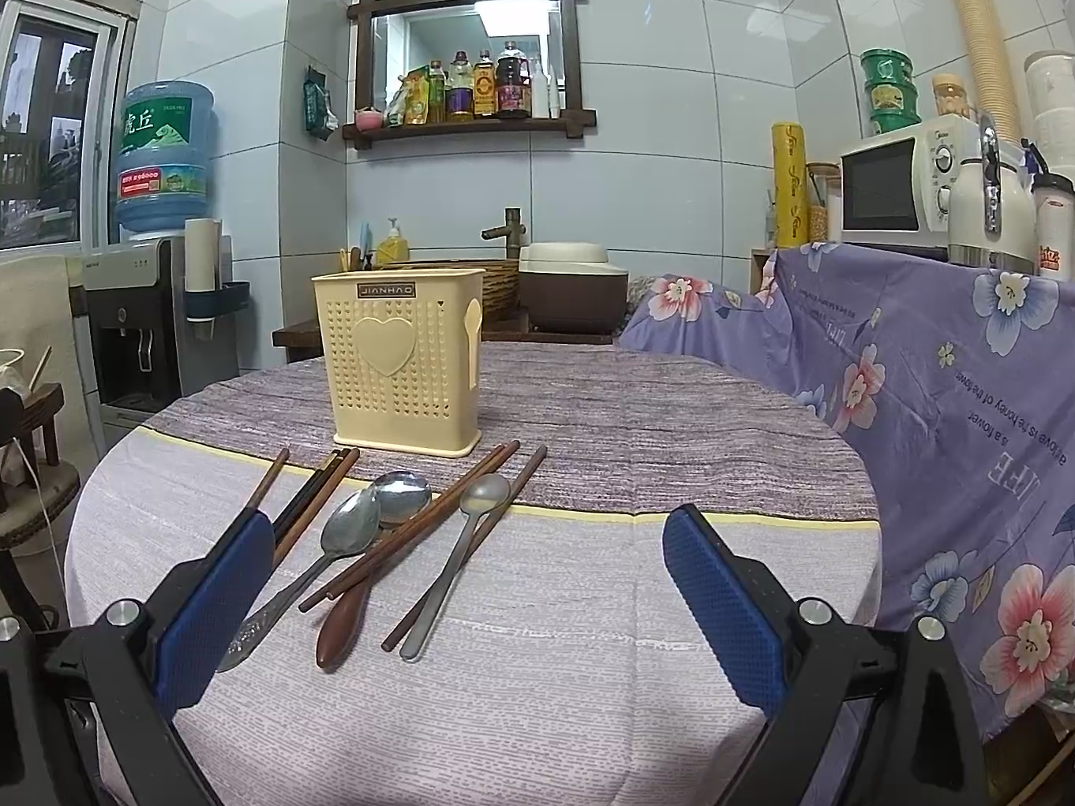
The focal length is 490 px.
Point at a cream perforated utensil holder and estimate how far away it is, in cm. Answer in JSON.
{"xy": [398, 334], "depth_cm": 39.3}
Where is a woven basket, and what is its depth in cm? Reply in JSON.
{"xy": [499, 302], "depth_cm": 113.0}
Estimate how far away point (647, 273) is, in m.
1.36
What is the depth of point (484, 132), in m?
1.35
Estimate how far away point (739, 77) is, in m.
1.14
